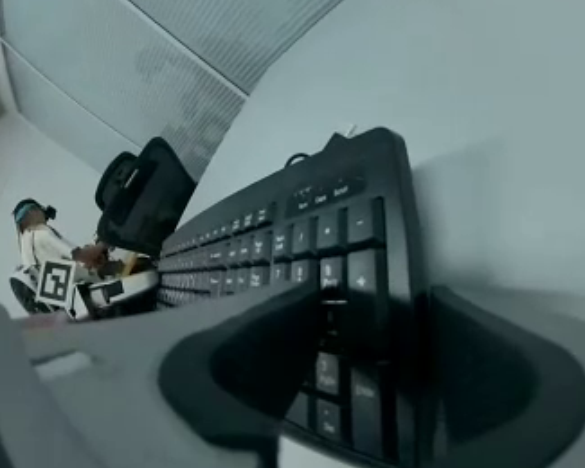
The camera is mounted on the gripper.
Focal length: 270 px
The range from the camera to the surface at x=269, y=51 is 33.9 in.
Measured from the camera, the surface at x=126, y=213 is 51.5 in away.
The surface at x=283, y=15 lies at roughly 27.9 in from the camera.
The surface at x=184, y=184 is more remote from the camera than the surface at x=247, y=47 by 25.0 in.
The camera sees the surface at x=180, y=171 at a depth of 58.1 in.
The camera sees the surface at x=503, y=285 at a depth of 3.8 in.
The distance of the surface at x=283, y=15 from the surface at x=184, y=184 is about 41.4 in.
